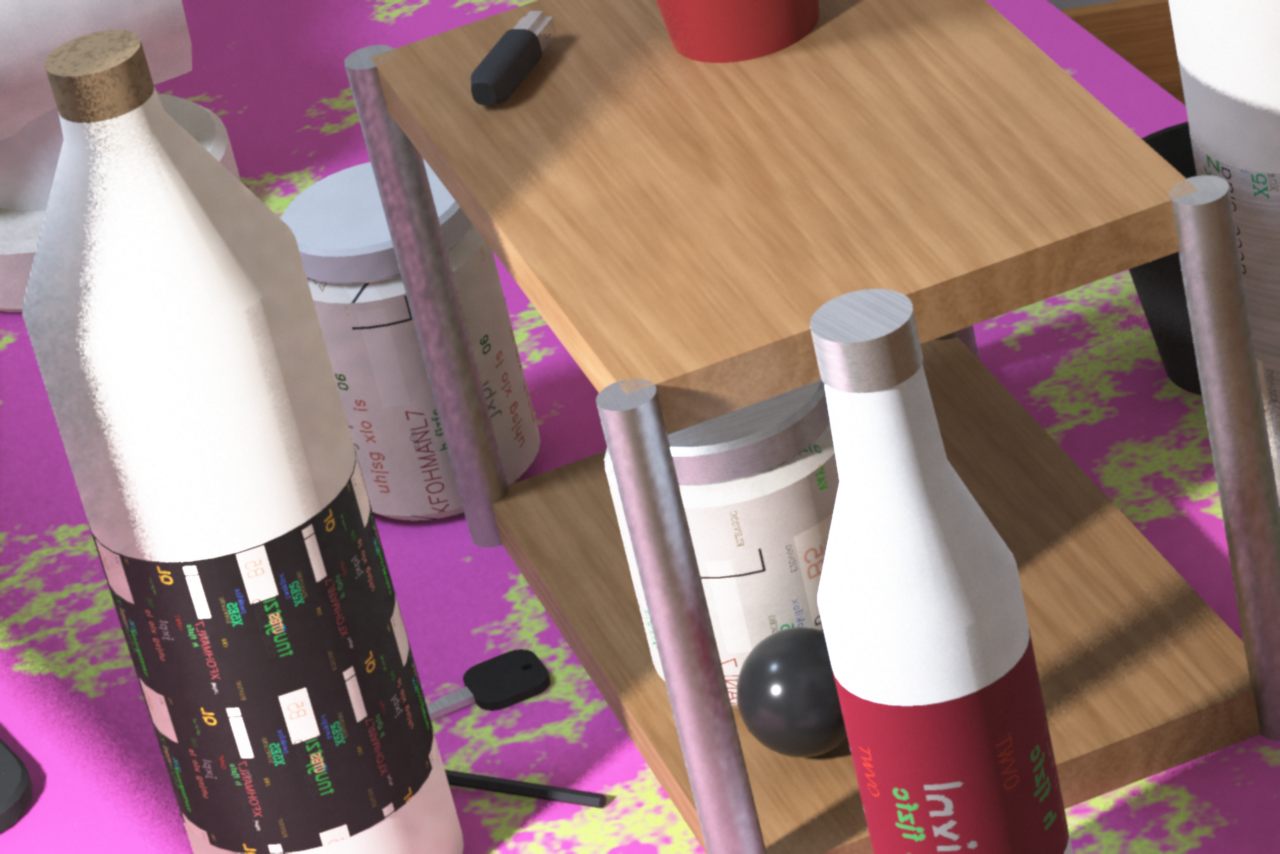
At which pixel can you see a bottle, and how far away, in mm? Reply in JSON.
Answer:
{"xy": [224, 486], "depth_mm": 1383}

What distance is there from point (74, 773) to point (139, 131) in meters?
0.32

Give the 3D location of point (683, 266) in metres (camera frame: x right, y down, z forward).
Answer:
(0.014, -0.050, 1.394)

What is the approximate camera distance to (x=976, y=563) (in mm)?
1308

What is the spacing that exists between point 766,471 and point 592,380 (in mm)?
105

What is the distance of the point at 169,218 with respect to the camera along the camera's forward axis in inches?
53.39

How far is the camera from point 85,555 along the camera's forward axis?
5.653 feet

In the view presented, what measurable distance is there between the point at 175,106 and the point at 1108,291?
461mm

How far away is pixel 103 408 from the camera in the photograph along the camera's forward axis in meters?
1.37

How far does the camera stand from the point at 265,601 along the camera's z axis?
1.41 metres

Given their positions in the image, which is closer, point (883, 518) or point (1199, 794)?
point (883, 518)

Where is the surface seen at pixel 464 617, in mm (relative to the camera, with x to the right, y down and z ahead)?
(-64, 69, 1628)

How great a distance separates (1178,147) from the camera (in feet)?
5.47

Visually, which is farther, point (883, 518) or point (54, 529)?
point (54, 529)

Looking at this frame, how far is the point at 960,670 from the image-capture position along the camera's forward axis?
1312 millimetres

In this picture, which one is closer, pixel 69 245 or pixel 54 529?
pixel 69 245

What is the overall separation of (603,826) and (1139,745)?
0.18 metres

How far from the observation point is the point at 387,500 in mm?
1686
